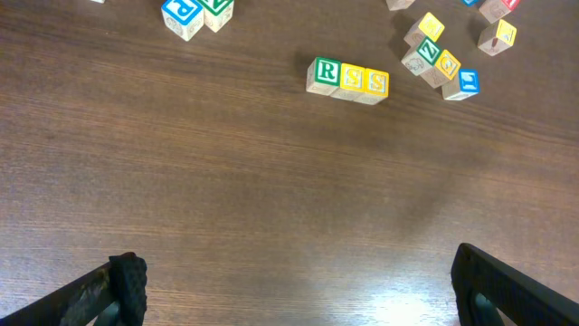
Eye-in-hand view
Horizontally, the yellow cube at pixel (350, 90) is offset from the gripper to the right.
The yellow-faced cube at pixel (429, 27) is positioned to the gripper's right.
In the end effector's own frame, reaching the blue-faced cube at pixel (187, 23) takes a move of 10.2 cm to the left, 6.9 cm up and 25.4 cm forward.
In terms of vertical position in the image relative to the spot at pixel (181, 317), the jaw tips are further up.
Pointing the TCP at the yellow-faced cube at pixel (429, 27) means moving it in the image up.
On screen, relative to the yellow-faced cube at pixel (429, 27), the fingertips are lower.
